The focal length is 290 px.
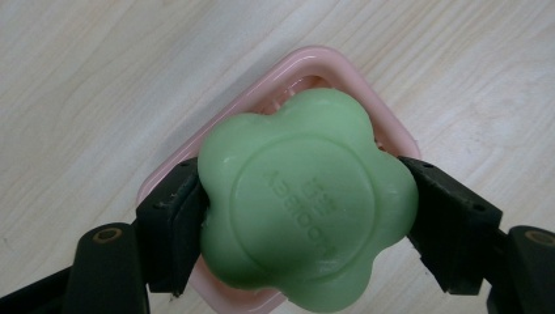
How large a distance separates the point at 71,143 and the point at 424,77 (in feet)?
0.663

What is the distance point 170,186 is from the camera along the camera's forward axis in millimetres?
76

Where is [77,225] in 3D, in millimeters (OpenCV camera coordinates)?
(-115, 39, 162)

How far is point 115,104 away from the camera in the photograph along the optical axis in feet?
0.518

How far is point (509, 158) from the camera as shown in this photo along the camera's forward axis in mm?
160

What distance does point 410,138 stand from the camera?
0.422ft

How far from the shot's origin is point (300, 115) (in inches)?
2.98

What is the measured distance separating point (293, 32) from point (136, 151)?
0.110 meters

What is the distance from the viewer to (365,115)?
81 mm

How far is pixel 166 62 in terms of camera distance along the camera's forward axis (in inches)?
6.16

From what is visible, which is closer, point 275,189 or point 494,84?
point 275,189

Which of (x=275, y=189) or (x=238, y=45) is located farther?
(x=238, y=45)

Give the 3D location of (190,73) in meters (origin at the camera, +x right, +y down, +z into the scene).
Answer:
(-0.048, -0.046, 0.157)

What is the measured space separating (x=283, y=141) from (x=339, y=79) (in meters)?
0.070

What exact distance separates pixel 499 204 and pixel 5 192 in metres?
0.283

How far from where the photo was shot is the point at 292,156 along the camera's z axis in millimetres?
73

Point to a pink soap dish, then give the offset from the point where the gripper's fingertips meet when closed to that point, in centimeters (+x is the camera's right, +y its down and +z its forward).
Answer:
[327, 62], offset (1.3, -5.0, 1.4)

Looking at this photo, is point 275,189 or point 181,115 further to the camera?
point 181,115
